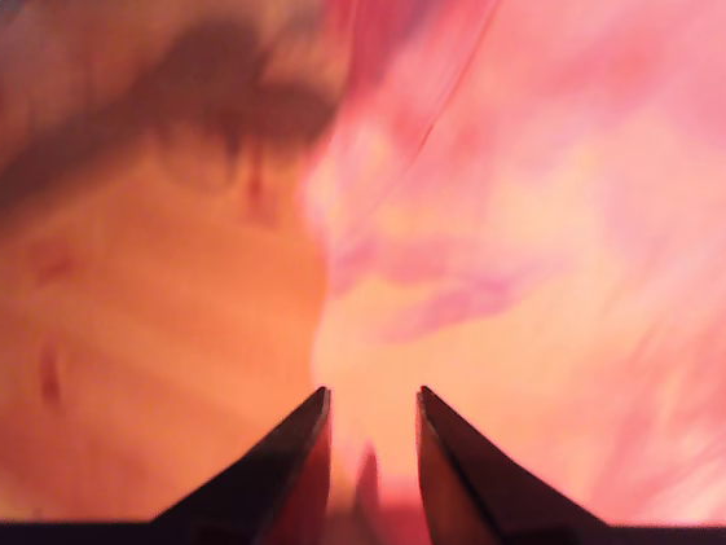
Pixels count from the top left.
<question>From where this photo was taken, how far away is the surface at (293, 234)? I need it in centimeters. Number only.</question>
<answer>31.2</answer>
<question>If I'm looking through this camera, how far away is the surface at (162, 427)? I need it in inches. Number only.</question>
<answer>10.7</answer>
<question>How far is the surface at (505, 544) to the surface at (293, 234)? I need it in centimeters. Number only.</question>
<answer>25.1</answer>
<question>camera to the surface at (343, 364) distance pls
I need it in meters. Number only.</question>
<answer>0.265</answer>
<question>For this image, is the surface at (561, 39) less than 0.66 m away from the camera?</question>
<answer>yep</answer>
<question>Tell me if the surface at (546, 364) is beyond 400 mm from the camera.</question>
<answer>nope</answer>
